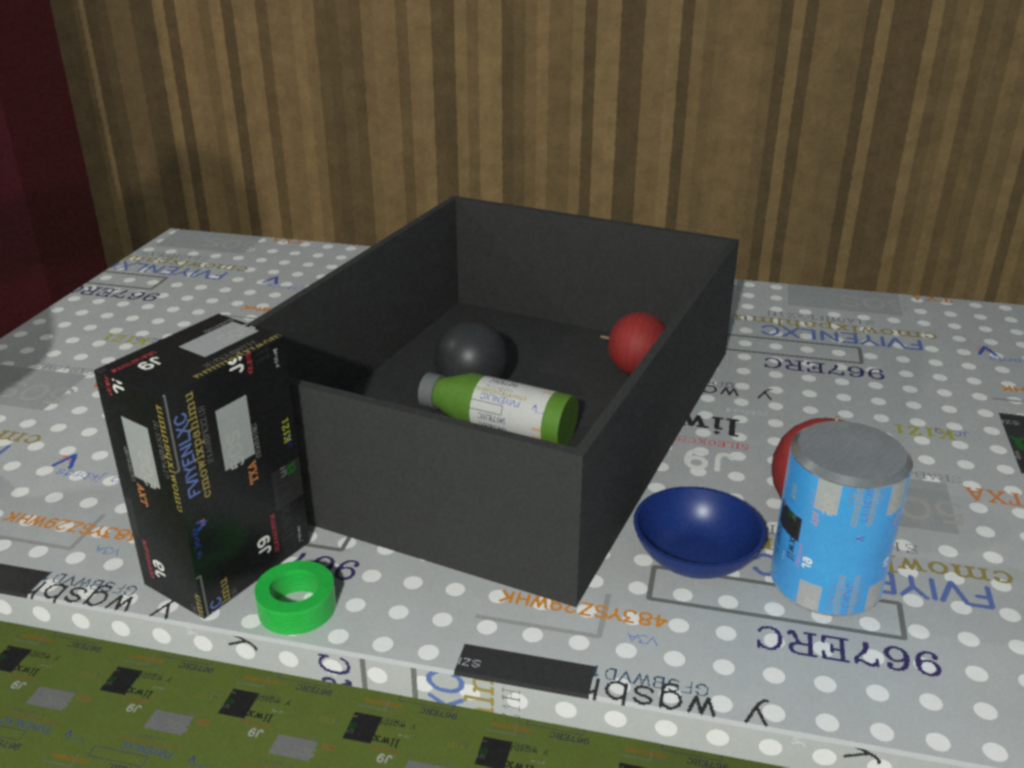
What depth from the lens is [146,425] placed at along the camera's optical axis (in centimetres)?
58.0

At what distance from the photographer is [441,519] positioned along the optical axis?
66.8cm

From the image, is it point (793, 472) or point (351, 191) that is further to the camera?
point (351, 191)

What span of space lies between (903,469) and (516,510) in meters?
0.241

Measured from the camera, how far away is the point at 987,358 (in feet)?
3.151

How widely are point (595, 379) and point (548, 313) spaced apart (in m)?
0.135

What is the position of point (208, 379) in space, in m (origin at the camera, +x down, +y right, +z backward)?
(-0.003, -0.181, -0.586)

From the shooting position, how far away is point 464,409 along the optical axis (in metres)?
0.818

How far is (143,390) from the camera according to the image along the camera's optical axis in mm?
567

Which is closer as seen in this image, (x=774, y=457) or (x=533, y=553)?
(x=533, y=553)

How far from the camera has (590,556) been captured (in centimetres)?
65.8

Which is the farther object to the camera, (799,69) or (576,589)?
(799,69)

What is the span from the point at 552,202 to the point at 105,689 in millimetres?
1993

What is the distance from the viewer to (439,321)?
1.026m

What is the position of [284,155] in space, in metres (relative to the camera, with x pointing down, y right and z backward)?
(-0.739, -0.735, -3.172)

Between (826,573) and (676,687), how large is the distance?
0.124 meters

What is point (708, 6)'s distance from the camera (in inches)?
112.62
